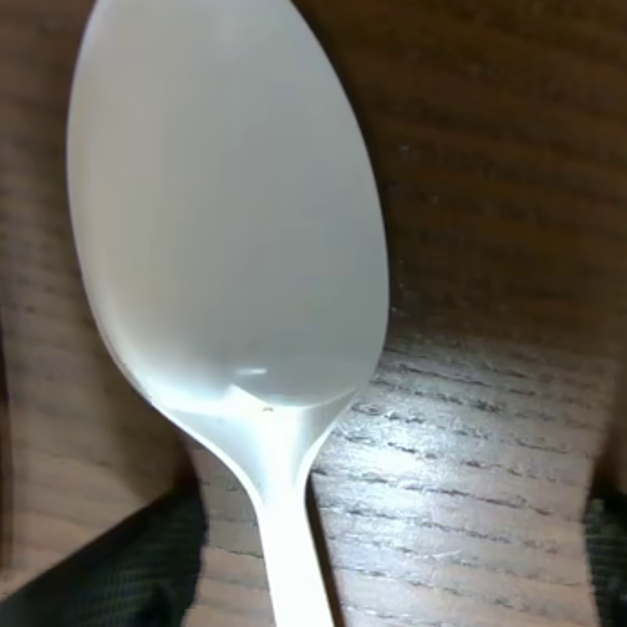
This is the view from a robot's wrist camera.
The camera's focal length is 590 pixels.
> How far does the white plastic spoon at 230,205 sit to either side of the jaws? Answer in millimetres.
left 18 mm
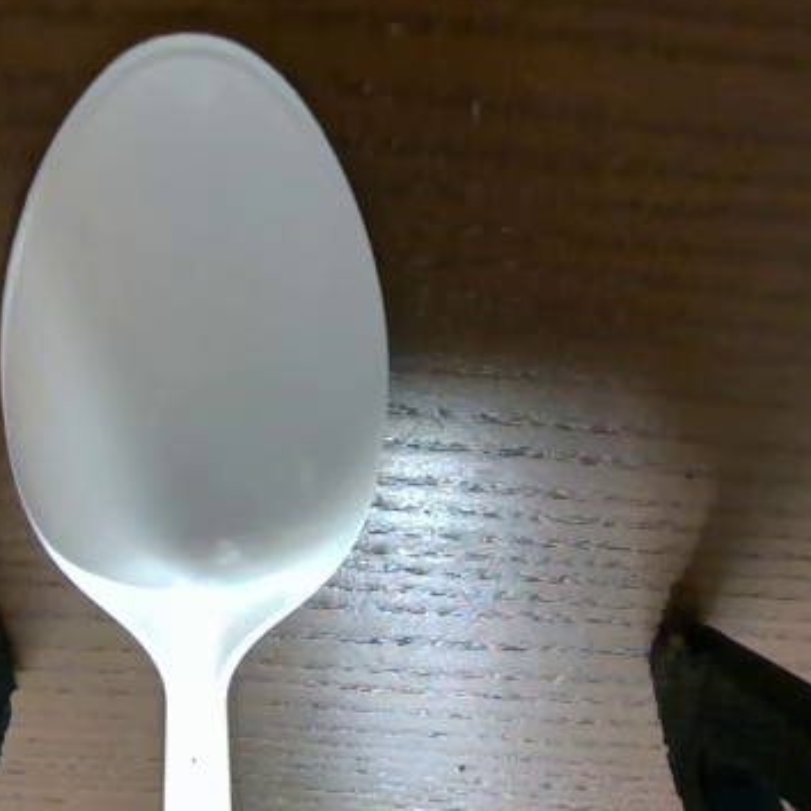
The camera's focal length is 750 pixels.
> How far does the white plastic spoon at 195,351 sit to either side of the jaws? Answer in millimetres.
left 11 mm
